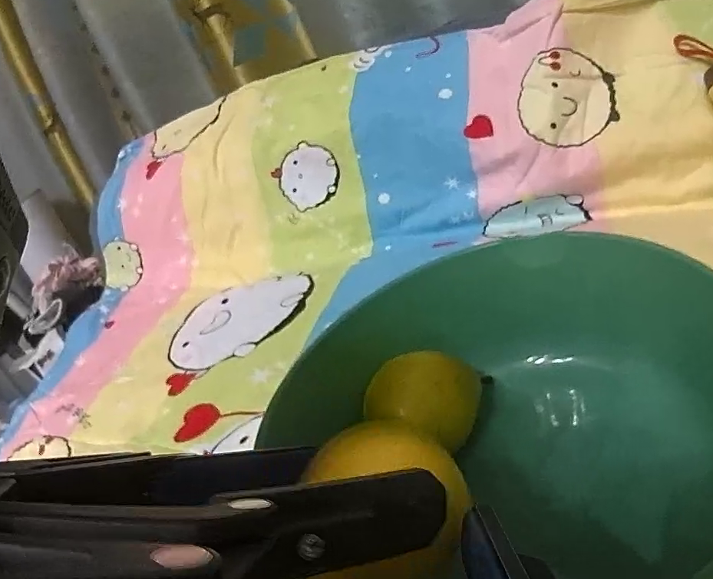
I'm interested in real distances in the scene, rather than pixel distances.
<question>need distance pixel (x=468, y=109) to pixel (x=170, y=368)
Round it.</question>
<answer>About 38 centimetres</answer>
<question>Checking: how far is pixel (x=595, y=222) from my camera right now? Round it.</question>
<answer>About 38 centimetres</answer>
<question>What's the distance from my viewpoint to pixel (x=691, y=365)? Round it.</question>
<answer>About 17 centimetres</answer>
